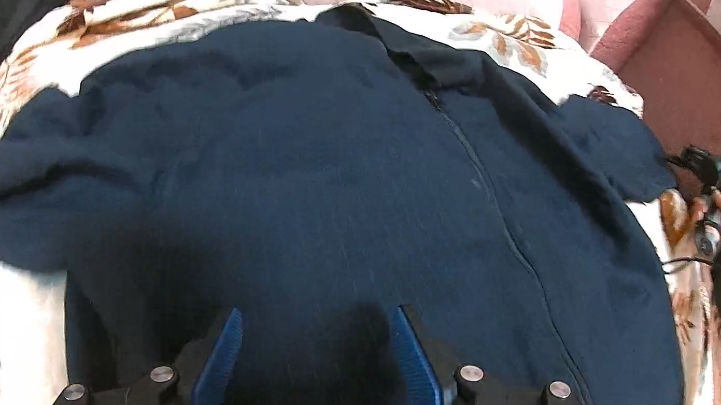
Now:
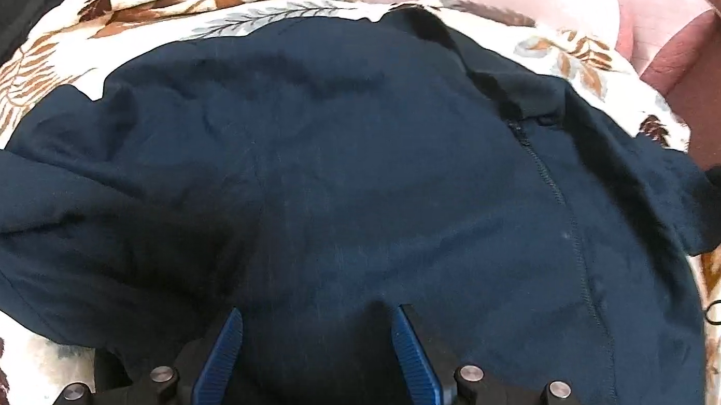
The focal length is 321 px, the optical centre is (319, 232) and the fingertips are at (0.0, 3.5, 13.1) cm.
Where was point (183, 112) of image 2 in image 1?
[142, 100]
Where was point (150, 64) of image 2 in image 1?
[116, 66]
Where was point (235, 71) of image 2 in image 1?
[184, 65]
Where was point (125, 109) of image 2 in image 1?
[96, 102]
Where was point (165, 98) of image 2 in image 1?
[128, 91]
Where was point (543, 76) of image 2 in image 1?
[461, 50]
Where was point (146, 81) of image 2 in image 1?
[113, 79]
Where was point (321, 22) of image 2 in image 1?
[262, 24]
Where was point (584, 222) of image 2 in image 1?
[498, 172]
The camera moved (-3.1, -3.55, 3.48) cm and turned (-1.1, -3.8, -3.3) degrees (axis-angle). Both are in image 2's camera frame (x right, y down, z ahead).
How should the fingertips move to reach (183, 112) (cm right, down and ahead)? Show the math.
In image 1: (142, 100)
Lens distortion: too large to triangulate
Depth ≈ 15.4 cm
Right of the camera ≈ -7.4 cm
Down from the camera ≈ -6.5 cm
From the fingertips = (right, down, depth) - fingertips = (-7.4, -6.5, 15.4) - (0.0, 3.5, 13.1) = (-7.4, -10.0, 2.3) cm
Between the fingers? no
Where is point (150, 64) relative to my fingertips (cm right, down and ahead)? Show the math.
In image 1: (116, 66)
Lens distortion: too large to triangulate
Depth ≈ 14.8 cm
Right of the camera ≈ -9.8 cm
Down from the camera ≈ -9.7 cm
From the fingertips = (right, down, depth) - fingertips = (-9.8, -9.7, 14.8) - (0.0, 3.5, 13.1) = (-9.8, -13.2, 1.7) cm
Between the fingers? no
